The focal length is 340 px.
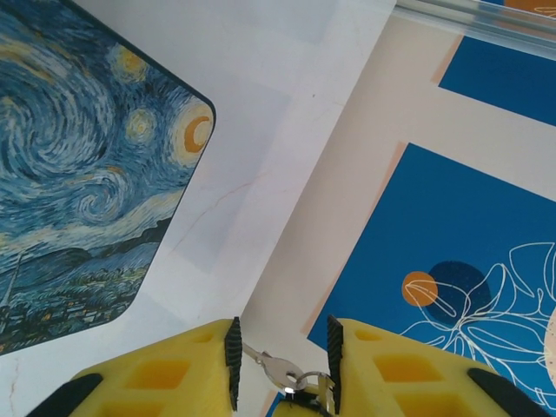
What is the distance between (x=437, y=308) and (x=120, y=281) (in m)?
0.563

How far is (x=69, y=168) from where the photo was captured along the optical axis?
0.119m

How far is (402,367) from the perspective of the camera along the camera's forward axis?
71 mm

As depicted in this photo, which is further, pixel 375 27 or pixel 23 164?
pixel 375 27

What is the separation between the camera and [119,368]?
0.065 meters

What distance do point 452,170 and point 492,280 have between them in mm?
195

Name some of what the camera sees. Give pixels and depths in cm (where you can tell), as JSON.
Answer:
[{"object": "painted box", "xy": [78, 173], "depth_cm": 12.3}, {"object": "key", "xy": [263, 360]}]

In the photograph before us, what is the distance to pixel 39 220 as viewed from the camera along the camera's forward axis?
119 mm

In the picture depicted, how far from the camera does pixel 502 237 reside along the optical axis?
563mm

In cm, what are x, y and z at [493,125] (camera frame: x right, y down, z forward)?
(36.7, -14.1, 57.9)

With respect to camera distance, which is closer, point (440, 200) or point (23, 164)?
point (23, 164)

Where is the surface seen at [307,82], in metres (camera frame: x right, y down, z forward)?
(0.037, -0.159, 0.435)

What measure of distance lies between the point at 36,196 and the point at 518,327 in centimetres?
66.7

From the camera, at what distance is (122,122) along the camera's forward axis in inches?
5.11

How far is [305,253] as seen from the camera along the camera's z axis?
0.664 m

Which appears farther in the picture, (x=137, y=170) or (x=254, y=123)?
(x=254, y=123)

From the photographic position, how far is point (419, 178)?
0.611 metres

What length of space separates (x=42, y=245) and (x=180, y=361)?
0.087 metres
